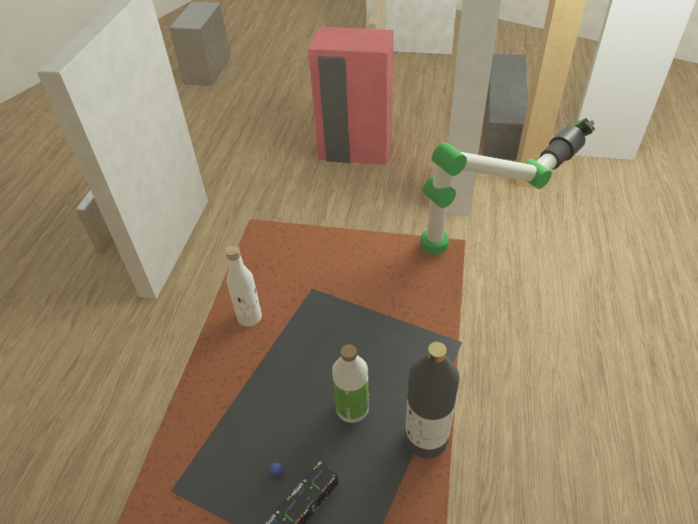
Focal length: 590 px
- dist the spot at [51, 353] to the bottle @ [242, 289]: 1.46 m
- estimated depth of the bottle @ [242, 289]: 1.32 m
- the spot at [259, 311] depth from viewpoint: 1.41 m
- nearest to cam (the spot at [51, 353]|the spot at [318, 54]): the spot at [51, 353]
